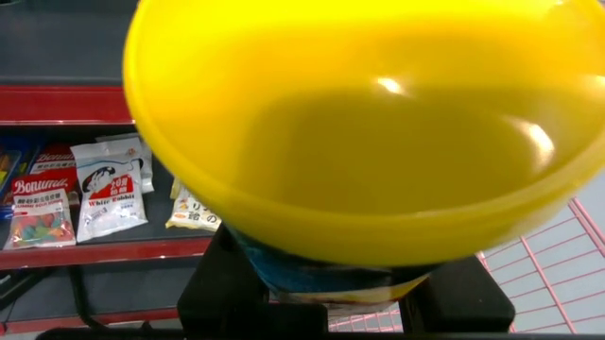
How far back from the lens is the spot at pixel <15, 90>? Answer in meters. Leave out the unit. 0.307
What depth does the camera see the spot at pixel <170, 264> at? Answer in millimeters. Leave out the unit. 1004
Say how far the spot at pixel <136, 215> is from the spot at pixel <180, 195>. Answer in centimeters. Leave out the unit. 9.6
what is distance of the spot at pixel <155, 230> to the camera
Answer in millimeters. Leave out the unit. 665
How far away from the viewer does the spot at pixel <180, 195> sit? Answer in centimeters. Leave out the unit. 68.4
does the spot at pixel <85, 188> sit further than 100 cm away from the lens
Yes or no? No.
